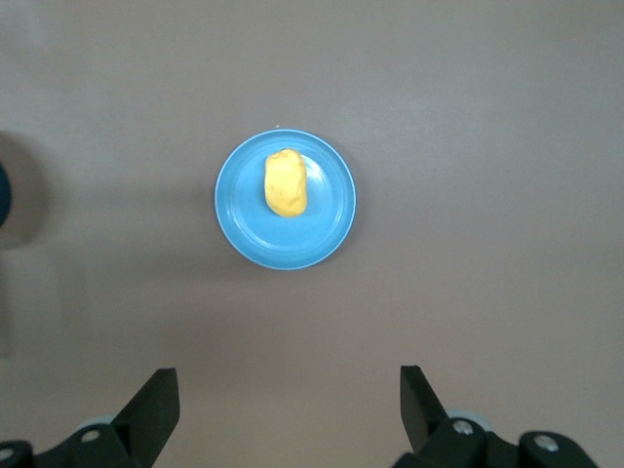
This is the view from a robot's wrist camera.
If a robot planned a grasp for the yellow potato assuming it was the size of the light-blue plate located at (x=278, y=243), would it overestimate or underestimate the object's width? overestimate
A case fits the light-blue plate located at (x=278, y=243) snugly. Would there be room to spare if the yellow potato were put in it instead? yes
